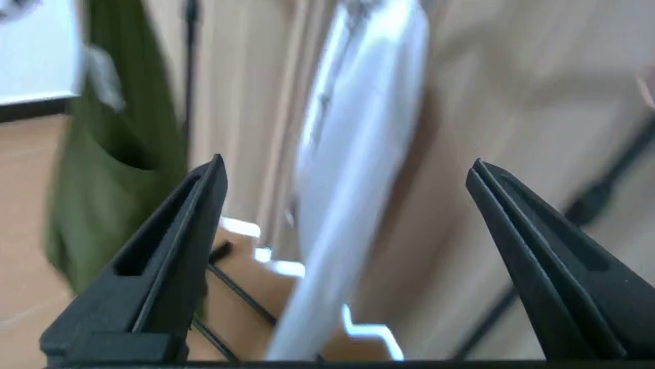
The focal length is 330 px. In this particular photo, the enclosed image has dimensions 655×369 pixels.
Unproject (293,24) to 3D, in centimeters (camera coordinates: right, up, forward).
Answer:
(-7.1, 36.3, 74.2)

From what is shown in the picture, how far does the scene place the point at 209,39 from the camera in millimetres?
841

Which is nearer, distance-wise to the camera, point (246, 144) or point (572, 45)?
point (572, 45)

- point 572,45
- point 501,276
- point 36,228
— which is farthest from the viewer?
point 36,228

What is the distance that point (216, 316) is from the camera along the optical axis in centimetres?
93.8

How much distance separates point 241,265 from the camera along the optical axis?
3.522 ft

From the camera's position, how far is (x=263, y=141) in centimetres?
94.8

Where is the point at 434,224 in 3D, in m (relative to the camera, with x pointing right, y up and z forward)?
(0.249, -0.089, 0.750)

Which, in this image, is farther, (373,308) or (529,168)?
(373,308)

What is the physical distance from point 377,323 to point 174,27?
40.63 inches

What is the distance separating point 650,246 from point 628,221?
5.5cm

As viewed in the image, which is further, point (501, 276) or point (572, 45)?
point (501, 276)

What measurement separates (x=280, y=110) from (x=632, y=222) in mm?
764

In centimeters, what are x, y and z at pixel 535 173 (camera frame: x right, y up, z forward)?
(38.1, 2.2, 59.3)

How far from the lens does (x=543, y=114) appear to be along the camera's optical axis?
54.3cm

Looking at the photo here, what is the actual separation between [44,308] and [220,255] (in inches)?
18.56

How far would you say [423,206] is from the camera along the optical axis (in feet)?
2.43

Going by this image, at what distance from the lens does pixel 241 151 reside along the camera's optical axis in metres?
0.94

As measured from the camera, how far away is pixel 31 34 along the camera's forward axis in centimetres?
135.8

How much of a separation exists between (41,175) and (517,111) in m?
1.55

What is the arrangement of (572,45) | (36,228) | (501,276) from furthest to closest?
(36,228), (501,276), (572,45)

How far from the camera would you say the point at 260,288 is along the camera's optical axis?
102.6cm

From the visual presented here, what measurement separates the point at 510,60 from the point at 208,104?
2.528 feet
